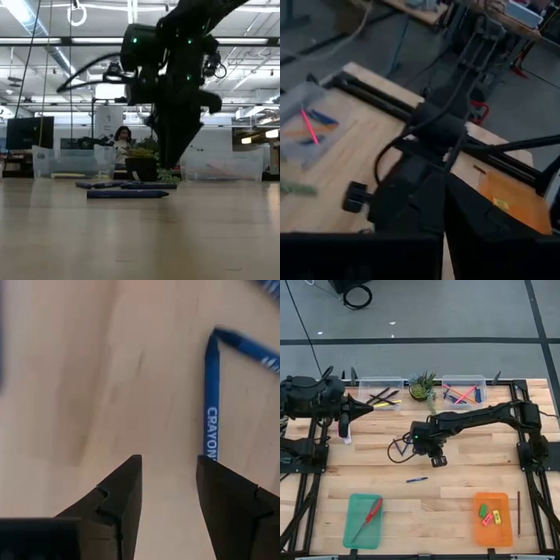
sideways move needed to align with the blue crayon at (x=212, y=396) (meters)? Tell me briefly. Probably 0.023 m right.
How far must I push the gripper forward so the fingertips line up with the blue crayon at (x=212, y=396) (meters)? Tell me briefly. 0.034 m or so.
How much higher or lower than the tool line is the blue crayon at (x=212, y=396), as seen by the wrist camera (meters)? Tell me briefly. Jog 0.021 m up.
